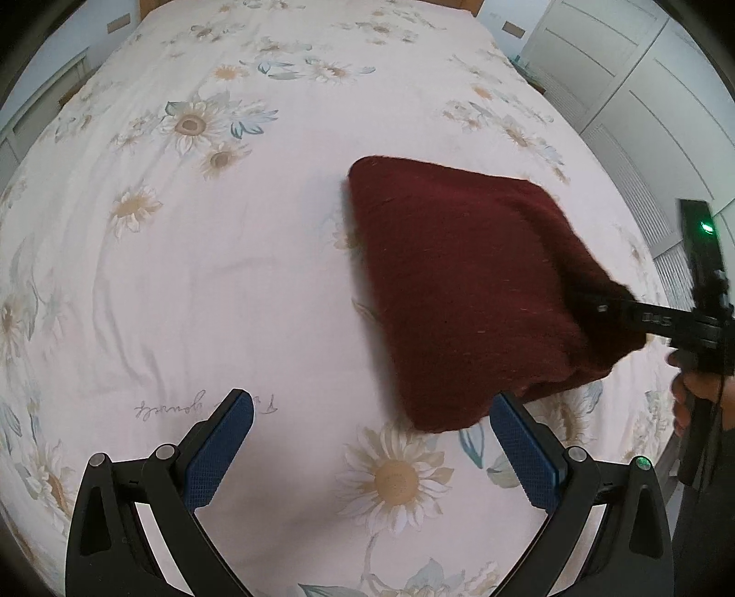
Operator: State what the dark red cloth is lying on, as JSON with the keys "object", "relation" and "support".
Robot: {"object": "dark red cloth", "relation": "on", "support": "bed"}
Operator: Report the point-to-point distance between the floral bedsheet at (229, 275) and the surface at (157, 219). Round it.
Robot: Roughly 12 centimeters.
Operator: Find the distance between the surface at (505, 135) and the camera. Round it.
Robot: Roughly 42 centimeters.
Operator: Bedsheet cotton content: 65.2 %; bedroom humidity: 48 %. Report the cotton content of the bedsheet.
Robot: 65.2 %
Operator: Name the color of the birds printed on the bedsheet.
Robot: The print shows flowers, not birds.
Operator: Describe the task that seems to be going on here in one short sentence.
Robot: Someone seems to be folding or arranging a dark red cloth item on a bed using hand-held grippers.
